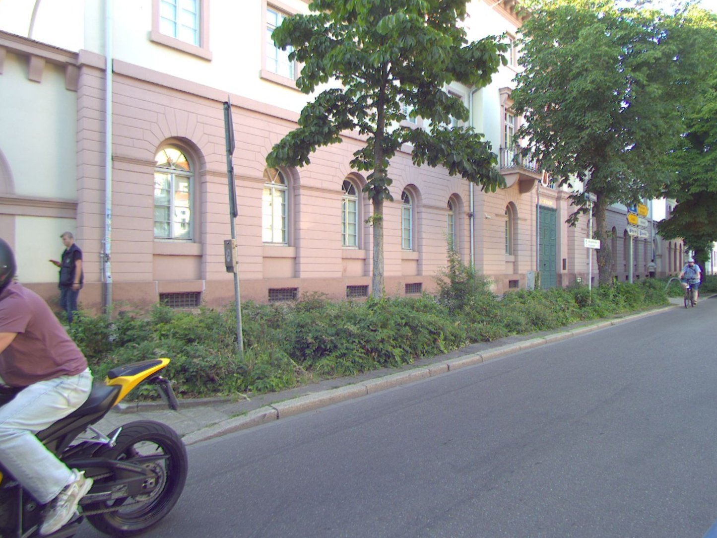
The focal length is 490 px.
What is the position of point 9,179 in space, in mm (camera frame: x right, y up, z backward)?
(-6812, 1675, -9486)

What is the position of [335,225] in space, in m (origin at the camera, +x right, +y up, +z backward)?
(-0.74, 1.33, -15.45)

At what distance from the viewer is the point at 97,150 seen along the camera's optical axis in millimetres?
10294

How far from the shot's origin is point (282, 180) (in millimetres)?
14930

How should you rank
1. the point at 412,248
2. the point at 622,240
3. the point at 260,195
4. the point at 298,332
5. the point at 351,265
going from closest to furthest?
the point at 298,332
the point at 260,195
the point at 351,265
the point at 412,248
the point at 622,240

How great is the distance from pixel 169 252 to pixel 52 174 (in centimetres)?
287

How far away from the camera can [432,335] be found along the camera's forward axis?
850cm

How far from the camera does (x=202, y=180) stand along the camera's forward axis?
12306 millimetres

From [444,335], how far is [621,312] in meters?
9.36

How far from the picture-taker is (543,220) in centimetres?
2731

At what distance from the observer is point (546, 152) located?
1673cm

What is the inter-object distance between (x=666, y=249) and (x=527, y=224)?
110 ft

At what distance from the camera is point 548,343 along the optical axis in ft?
32.7

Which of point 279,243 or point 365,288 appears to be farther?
point 365,288

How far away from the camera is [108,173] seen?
10352 mm

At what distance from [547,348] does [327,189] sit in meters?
8.26

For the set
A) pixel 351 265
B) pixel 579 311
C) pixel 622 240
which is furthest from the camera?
pixel 622 240

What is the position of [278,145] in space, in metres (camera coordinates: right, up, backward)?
(-1.35, 1.98, -8.18)

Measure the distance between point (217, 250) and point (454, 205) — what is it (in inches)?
468

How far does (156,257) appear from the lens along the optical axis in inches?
452

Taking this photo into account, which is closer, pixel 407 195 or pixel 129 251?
pixel 129 251

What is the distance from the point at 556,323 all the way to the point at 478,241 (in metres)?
10.0

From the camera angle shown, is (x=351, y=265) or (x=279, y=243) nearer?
(x=279, y=243)
